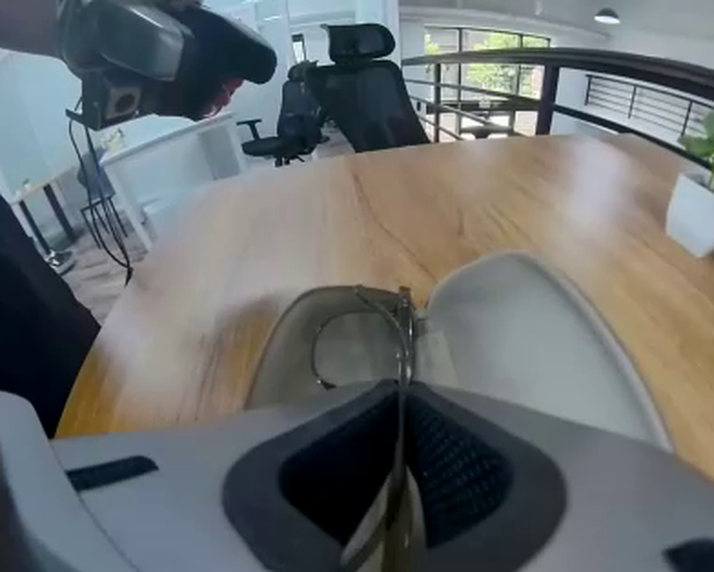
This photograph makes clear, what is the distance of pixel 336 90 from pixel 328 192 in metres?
0.824

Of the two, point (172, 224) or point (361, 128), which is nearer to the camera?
point (172, 224)

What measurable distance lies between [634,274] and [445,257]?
166mm

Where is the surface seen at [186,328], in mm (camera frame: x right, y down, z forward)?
(-134, 35, 206)

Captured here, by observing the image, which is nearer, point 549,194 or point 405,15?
point 549,194

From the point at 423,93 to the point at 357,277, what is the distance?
3.700 m

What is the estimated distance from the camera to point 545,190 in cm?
27.3

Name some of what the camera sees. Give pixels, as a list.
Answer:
- glasses (405, 336)

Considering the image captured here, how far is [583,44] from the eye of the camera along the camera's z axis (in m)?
3.174

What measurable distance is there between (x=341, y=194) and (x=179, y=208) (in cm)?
26.3

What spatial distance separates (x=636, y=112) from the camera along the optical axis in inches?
123.48

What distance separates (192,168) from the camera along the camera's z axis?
2.167 metres

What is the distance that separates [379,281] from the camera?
8.30 inches

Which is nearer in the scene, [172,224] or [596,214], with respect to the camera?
[596,214]

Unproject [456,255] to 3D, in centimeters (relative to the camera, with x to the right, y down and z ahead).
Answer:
(8.2, -2.4, 21.7)

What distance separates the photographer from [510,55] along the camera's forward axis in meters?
0.882

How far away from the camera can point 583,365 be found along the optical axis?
0.309 feet

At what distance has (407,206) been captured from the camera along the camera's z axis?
286 millimetres
